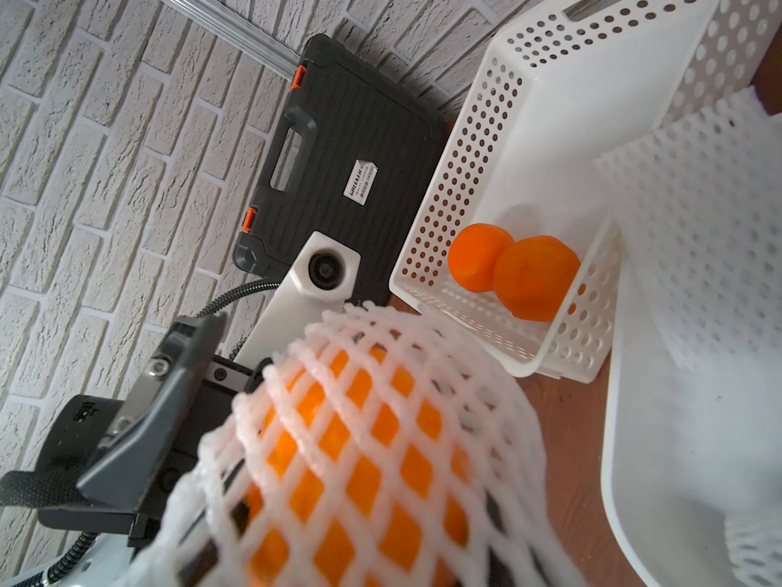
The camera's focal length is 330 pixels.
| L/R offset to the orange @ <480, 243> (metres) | 0.14 right |
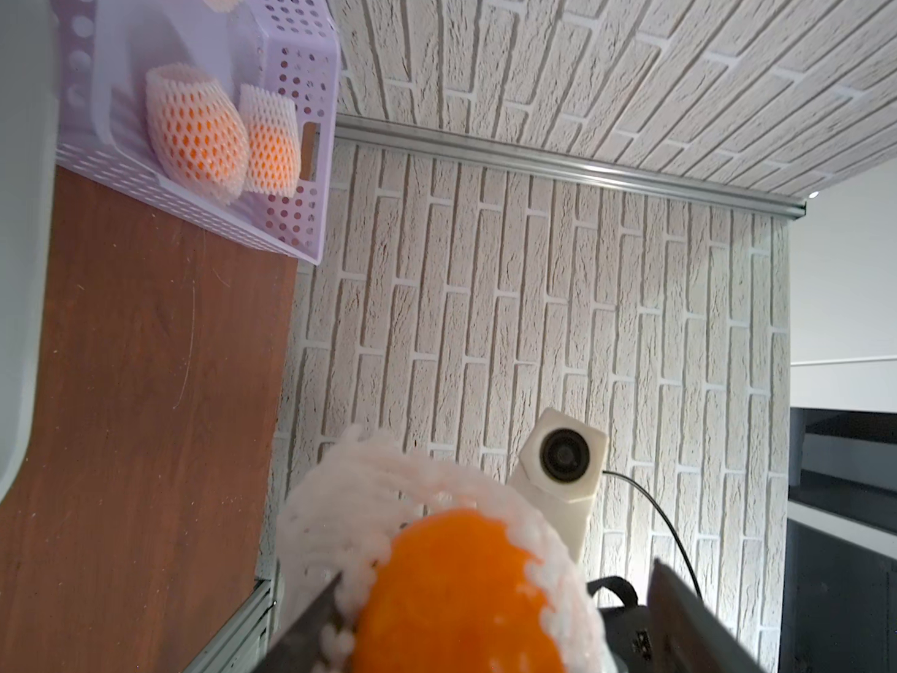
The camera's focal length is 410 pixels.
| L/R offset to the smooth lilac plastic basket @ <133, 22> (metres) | 0.27 left |
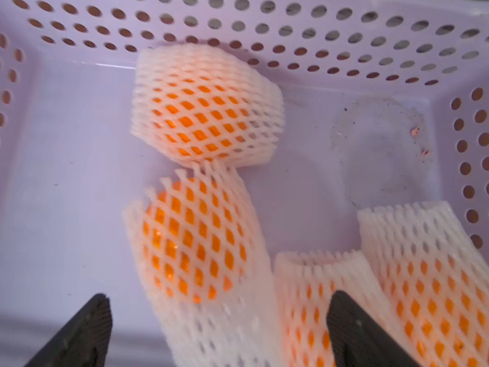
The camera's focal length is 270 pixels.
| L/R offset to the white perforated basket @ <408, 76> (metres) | 0.13 right |
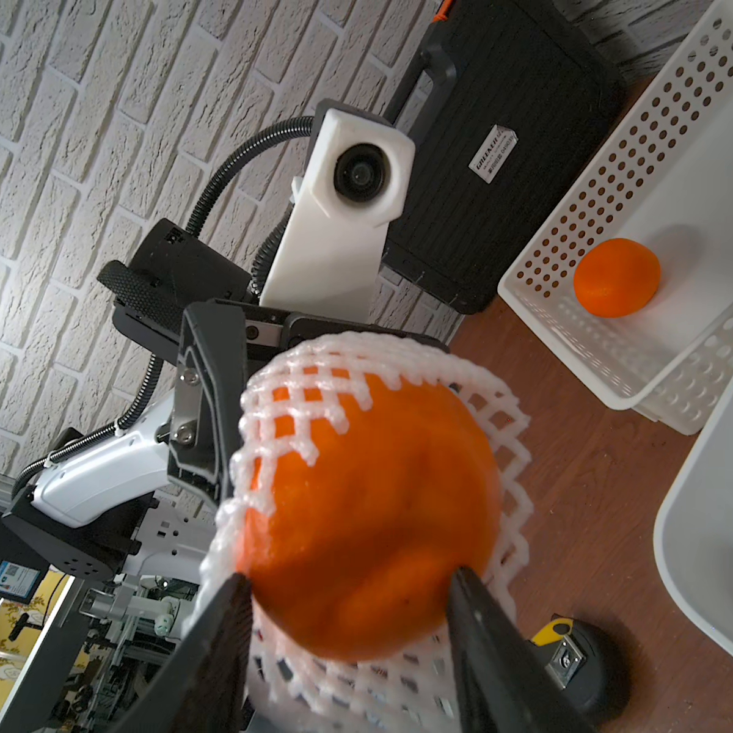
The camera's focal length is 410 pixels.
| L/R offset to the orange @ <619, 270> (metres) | 0.26 right |
